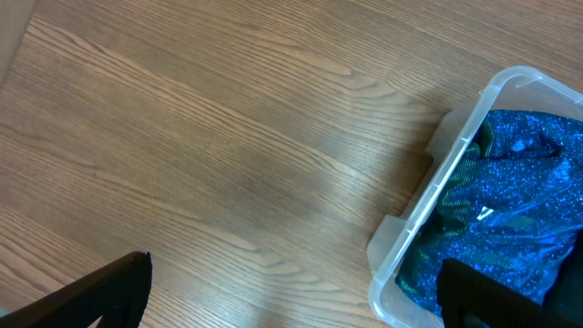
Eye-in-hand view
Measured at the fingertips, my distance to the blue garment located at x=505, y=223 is 28 centimeters.
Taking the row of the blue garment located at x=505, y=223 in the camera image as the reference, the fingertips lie below it.
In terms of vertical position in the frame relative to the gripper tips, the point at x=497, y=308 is further down.
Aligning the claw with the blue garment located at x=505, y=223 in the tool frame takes 21 centimeters right and 10 centimeters down.
